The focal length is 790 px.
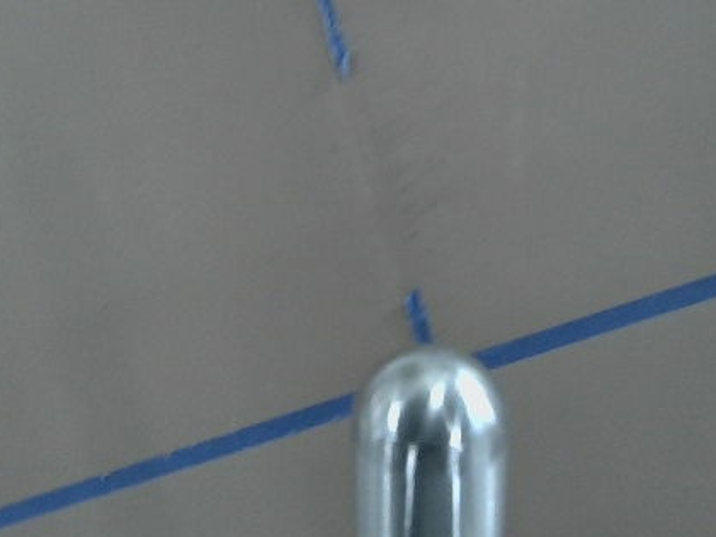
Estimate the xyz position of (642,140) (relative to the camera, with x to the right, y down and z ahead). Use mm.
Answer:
(120, -54, 330)

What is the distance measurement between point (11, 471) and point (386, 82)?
252mm

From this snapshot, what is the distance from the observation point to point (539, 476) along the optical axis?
0.341 metres

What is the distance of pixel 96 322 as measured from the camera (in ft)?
1.212

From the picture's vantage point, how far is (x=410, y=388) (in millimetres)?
138

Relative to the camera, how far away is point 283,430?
357 millimetres

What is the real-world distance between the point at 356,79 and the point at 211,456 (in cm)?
18.2

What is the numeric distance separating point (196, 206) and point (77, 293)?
7.0 cm

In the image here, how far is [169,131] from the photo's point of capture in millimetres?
360

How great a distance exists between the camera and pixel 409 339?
34.7cm

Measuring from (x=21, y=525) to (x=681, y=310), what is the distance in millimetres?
314

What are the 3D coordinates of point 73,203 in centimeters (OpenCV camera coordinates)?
(-13.2, -3.1, 36.9)

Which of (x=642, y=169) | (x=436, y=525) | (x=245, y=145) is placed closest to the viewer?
(x=436, y=525)

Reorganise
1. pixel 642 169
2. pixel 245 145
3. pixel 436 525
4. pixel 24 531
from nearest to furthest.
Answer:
pixel 436 525, pixel 642 169, pixel 245 145, pixel 24 531

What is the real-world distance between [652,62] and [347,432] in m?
0.206

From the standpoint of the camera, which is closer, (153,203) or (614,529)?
(614,529)

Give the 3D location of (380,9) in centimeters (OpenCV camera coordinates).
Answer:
(1.0, -11.4, 34.3)

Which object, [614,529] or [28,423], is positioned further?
[28,423]

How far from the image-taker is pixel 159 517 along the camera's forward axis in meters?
0.368

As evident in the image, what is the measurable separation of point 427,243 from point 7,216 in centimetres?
19.8

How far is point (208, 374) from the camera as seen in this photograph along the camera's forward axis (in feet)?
1.187

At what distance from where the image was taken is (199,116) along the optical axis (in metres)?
0.358

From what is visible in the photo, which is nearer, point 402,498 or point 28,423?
point 402,498
